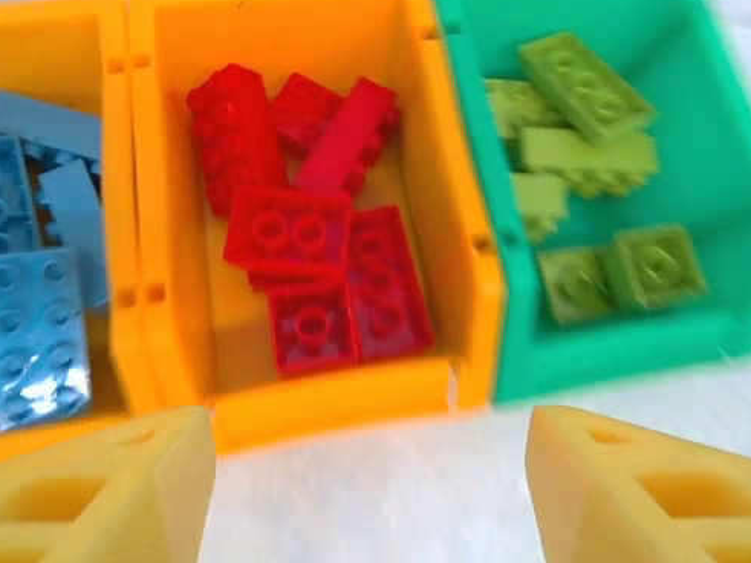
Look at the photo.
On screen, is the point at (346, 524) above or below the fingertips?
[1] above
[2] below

2

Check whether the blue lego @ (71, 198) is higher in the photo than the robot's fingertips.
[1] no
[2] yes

2

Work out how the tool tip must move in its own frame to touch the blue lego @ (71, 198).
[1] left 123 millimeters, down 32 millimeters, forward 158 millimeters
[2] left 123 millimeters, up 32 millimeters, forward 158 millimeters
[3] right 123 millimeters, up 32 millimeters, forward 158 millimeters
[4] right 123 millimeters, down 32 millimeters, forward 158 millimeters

1

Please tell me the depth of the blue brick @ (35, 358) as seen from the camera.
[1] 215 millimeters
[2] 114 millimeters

1

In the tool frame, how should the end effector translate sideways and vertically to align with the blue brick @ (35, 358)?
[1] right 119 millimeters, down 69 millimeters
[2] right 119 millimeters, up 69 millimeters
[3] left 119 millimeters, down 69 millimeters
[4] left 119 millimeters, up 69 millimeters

3

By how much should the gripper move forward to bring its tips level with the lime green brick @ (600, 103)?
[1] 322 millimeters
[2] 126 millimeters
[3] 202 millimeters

3

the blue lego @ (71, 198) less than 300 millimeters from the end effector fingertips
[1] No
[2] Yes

2

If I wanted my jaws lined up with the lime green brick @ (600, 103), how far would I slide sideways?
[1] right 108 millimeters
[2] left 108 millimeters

1

